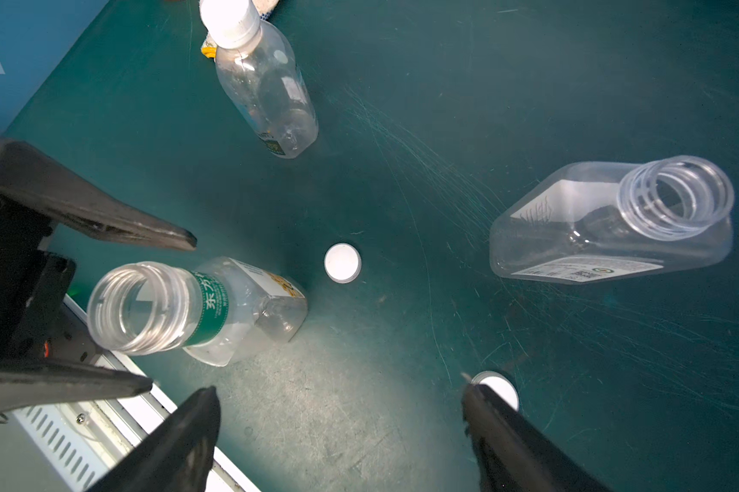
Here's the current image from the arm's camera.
Going straight to the loose cap near x=343, y=262 from the uncapped green-labelled bottle near x=210, y=308, does the wrist move toward the image's right or left side? Format: JSON
Answer:
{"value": "right"}
If this photo were flipped left-to-right, would the uncapped green-labelled bottle near x=210, y=308 be to the left or right of the loose cap near x=343, y=262? Format: JSON
Answer:
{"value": "right"}
If they were matching objects, which would take up fewer pixels in this wrist-camera shot, the uncapped green-labelled bottle near x=210, y=308 or the loose cap near x=343, y=262? Format: JSON
Answer:
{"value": "the loose cap"}
